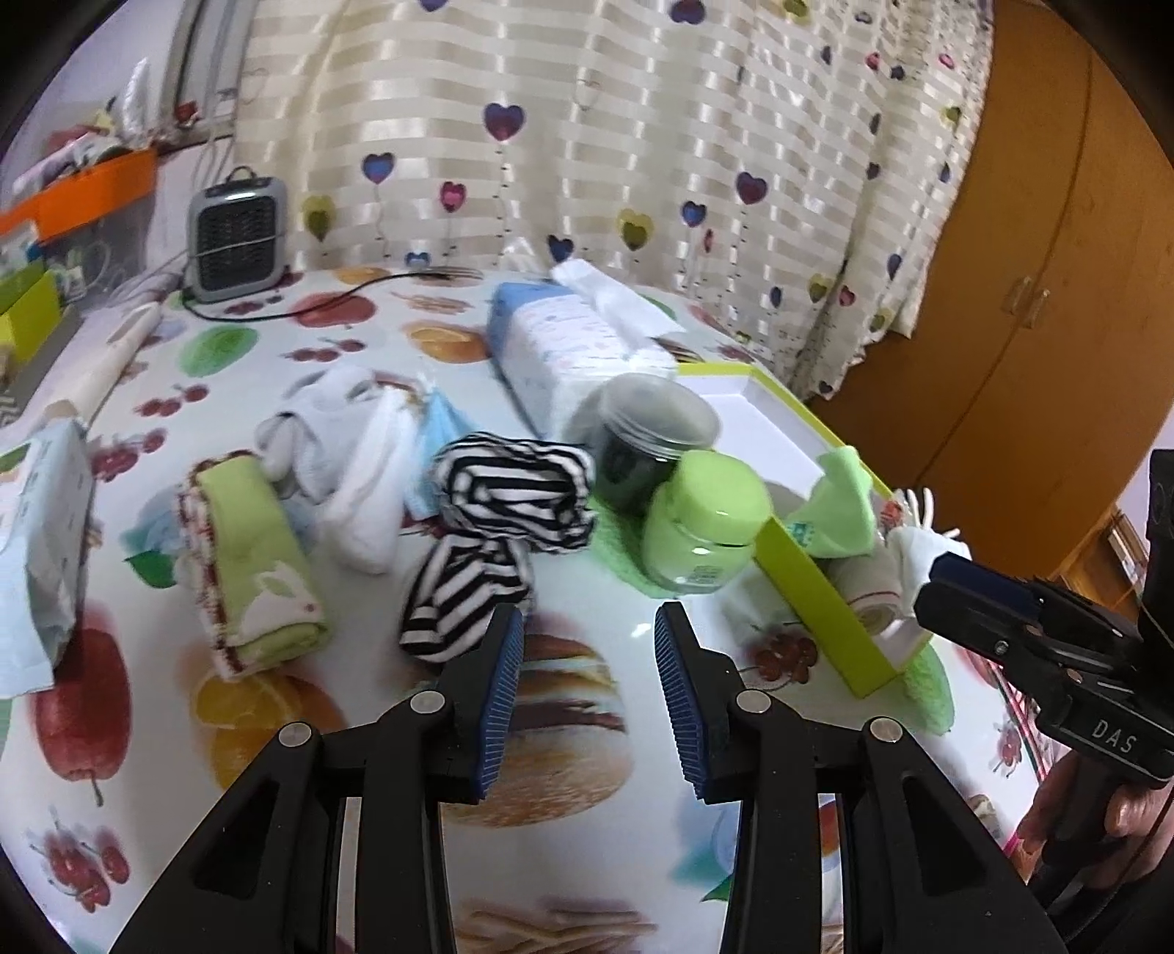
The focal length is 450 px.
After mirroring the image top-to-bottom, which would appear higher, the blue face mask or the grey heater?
the blue face mask
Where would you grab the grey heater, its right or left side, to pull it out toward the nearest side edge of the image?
left
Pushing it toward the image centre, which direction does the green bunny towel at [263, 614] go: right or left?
right
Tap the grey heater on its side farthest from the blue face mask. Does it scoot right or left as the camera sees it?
right
